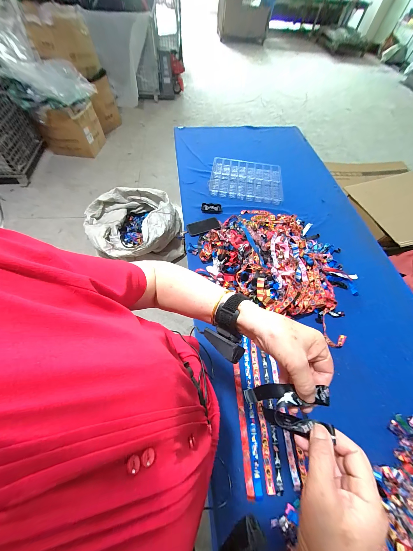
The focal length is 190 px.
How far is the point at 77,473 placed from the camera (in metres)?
0.132

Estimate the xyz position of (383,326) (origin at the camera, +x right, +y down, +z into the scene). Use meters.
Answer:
(0.751, 0.218, 0.824)

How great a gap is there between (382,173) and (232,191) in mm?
1897

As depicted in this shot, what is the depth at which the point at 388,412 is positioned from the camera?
64.4 centimetres

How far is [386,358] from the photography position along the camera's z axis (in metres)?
0.745

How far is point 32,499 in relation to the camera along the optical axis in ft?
0.376

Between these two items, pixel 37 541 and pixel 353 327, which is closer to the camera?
pixel 37 541

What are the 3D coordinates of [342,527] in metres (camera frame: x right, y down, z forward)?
(0.124, 0.229, 0.177)

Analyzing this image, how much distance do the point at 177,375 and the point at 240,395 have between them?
528 mm

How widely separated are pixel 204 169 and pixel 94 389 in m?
1.304

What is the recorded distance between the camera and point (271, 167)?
127.3 centimetres

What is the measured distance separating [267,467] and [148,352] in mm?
649

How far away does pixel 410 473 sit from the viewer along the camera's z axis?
568mm

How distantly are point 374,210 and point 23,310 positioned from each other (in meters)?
2.357

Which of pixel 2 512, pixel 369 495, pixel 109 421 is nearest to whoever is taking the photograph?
pixel 2 512

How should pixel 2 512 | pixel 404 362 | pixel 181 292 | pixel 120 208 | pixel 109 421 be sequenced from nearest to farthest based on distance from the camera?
pixel 2 512, pixel 109 421, pixel 181 292, pixel 404 362, pixel 120 208

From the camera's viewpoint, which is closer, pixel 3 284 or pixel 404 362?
pixel 3 284

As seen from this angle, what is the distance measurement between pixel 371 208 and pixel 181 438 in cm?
227.4

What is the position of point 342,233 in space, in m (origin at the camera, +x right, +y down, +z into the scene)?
(0.766, -0.239, 1.094)

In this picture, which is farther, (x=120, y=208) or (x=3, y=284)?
(x=120, y=208)

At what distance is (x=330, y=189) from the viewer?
52.52 inches

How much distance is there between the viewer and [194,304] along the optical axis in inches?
12.55

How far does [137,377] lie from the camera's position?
0.181 m
